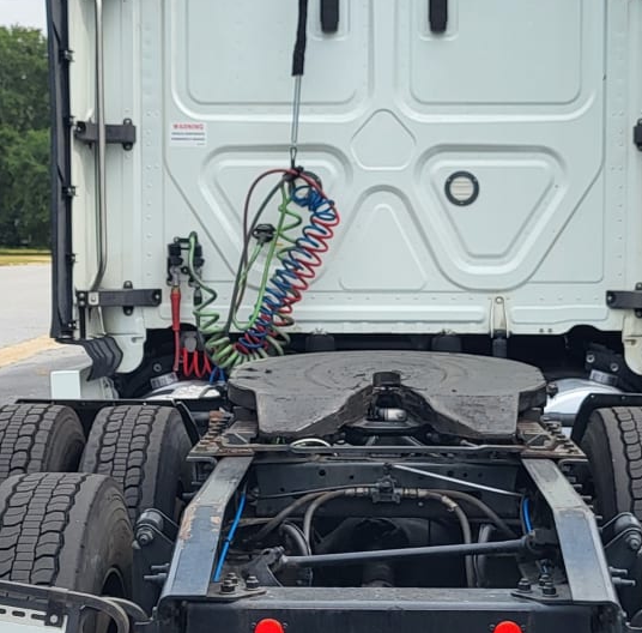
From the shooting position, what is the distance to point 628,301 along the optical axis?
5262mm

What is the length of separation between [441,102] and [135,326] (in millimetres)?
1460

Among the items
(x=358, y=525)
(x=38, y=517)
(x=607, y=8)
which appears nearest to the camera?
(x=38, y=517)

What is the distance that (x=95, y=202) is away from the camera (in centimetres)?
531

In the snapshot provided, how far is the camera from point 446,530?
152 inches

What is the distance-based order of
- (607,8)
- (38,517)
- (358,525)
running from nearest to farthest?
1. (38,517)
2. (358,525)
3. (607,8)

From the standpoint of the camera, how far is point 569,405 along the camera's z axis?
16.7ft

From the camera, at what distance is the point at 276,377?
4.42m

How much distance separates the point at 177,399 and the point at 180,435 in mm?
612

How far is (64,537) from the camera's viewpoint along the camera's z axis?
3251 millimetres

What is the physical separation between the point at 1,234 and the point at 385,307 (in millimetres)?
75638

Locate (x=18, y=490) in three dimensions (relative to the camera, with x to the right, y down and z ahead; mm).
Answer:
(-731, 421, 3431)

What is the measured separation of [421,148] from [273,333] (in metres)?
0.92

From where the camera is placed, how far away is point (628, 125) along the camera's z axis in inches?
208

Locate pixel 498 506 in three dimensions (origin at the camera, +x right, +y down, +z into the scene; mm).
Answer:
(487, 519, 3808)

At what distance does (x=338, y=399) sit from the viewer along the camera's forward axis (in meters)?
4.07

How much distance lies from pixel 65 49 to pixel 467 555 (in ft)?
8.14

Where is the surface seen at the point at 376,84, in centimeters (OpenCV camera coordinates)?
(22, -89, 533)

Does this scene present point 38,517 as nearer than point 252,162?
Yes

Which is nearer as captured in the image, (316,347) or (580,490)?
(580,490)

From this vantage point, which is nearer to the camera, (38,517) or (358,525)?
(38,517)

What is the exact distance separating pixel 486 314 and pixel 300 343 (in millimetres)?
746

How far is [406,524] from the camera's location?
4.06 m
